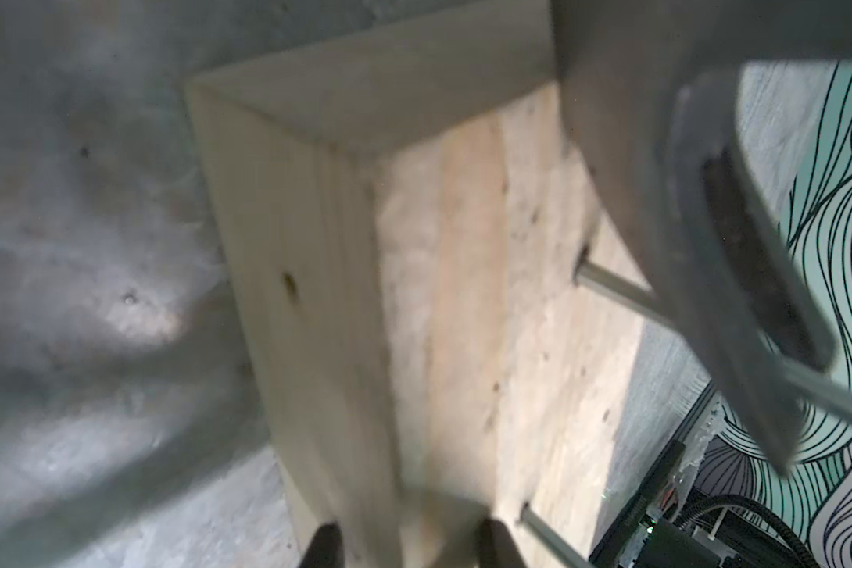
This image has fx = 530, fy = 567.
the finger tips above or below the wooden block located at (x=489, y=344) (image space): below
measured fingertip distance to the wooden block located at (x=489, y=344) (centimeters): 5
